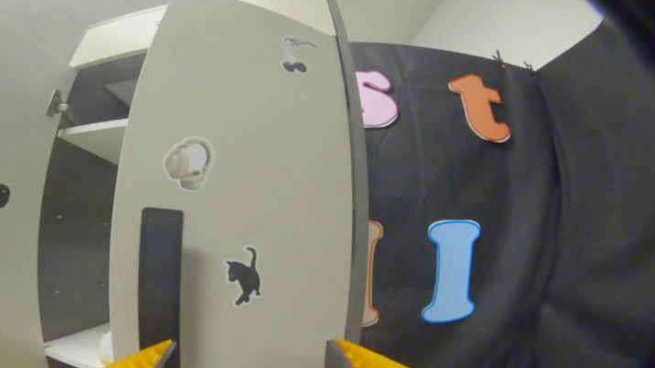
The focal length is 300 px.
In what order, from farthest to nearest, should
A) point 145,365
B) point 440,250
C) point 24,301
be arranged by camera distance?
point 440,250 → point 24,301 → point 145,365

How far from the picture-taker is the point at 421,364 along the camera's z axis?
0.66 metres

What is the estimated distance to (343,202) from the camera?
338mm

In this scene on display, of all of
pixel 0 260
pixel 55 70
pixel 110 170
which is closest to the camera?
pixel 0 260

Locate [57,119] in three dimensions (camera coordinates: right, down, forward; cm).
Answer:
(-44.5, -15.4, 33.5)

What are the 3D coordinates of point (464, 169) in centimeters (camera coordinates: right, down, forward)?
(40.1, -5.8, 78.4)

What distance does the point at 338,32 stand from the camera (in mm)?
436

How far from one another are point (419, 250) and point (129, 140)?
717mm

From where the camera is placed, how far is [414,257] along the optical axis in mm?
732

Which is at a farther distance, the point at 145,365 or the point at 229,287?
the point at 229,287

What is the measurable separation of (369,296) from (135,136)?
68.7 cm

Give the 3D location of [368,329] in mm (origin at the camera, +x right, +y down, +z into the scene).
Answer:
(130, 423, 684)

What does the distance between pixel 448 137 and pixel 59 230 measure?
0.98 meters

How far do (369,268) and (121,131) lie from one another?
66.3 centimetres

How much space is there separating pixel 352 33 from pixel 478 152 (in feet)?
5.32

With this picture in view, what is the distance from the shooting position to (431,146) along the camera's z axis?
0.81 meters

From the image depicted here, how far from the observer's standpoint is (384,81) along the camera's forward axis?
34.16 inches

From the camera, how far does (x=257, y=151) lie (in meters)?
0.28

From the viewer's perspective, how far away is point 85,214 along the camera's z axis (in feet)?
1.45

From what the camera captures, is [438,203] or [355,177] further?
[438,203]

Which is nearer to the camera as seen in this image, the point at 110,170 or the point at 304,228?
the point at 304,228

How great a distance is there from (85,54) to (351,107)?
0.51 metres

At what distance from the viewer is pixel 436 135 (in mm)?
814
